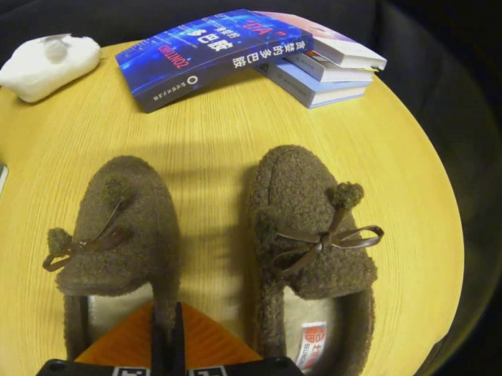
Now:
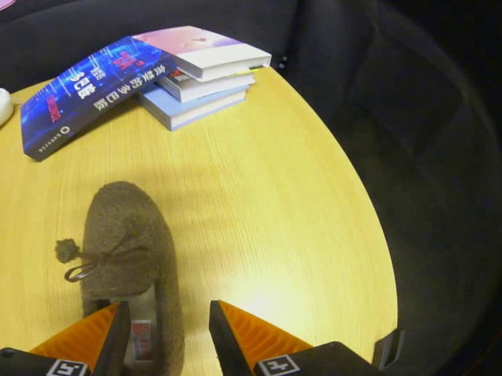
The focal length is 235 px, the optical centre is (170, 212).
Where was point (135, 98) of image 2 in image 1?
[264, 68]
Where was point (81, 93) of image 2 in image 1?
[213, 46]
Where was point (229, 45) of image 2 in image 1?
[348, 41]
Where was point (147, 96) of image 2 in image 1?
[282, 67]
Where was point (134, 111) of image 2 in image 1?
[260, 81]
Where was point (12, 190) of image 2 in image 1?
[105, 143]
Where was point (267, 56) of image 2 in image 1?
[383, 60]
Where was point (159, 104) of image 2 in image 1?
[299, 77]
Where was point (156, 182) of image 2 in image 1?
hidden
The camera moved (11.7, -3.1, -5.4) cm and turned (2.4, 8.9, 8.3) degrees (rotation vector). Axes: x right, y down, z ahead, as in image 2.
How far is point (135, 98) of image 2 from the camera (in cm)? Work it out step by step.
Match in image 1: (264, 68)
Lens distortion: too large to triangulate
Estimated depth ≈ 35.8 cm
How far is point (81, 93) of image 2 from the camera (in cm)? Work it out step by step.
Match in image 1: (213, 46)
Lens distortion: too large to triangulate
Estimated depth ≈ 29.0 cm
